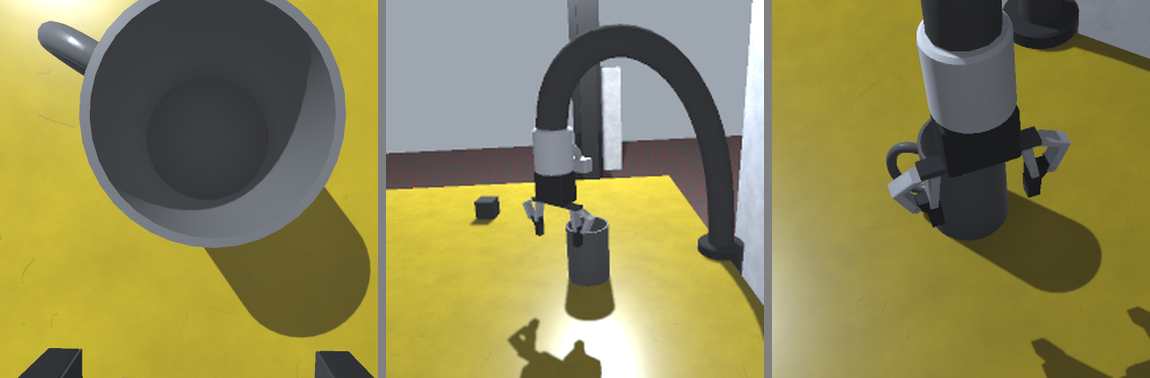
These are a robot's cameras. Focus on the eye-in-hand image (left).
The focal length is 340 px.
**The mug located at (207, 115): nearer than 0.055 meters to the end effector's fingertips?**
No

